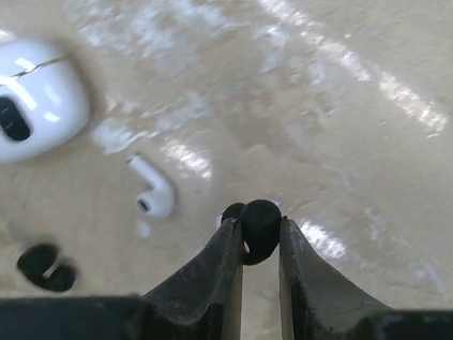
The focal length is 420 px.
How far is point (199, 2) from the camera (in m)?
0.18
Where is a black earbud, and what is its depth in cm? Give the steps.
Location: (39, 259)
Edge pixels: (32, 283), (59, 260)
Span in pixels = √((59 − 32)² + (283 − 260)²) = 35 px
True span ≈ 1.7 cm
Distance = focal length × true span / span in pixels = 420 × 1.7 / 35 = 20.4 cm
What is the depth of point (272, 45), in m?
0.18
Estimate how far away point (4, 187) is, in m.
0.20
